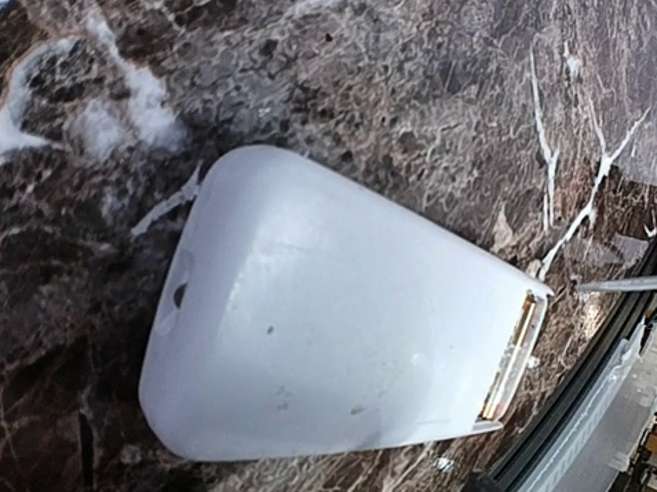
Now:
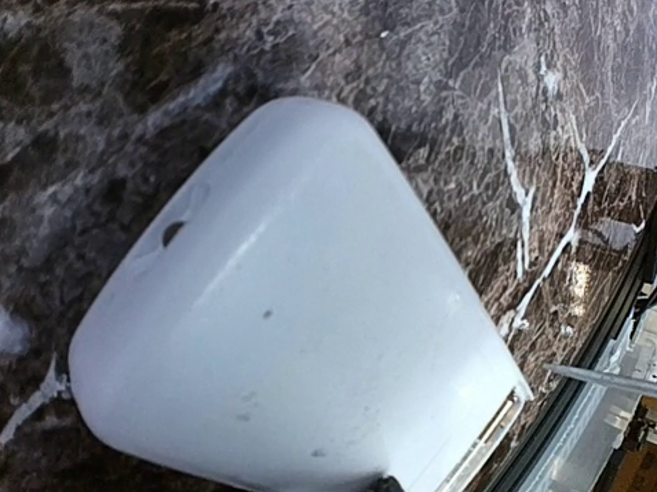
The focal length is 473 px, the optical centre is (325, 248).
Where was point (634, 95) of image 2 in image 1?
[647, 102]
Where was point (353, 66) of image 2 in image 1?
[428, 10]
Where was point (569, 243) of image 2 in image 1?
[587, 217]
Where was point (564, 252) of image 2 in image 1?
[582, 224]
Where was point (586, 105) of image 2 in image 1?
[602, 95]
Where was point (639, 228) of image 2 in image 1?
[651, 233]
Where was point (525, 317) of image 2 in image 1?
[549, 273]
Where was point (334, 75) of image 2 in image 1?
[415, 12]
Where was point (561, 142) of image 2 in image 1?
[581, 120]
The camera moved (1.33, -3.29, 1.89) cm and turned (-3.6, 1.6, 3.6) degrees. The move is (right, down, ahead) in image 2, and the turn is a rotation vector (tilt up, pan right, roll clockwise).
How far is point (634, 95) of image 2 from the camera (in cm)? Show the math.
Same point in image 1: (647, 102)
Lens distortion: too large to triangulate
Estimated depth ≈ 22.3 cm
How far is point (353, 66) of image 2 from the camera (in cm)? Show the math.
Same point in image 1: (428, 10)
Lens distortion: too large to triangulate
Estimated depth ≈ 8.1 cm
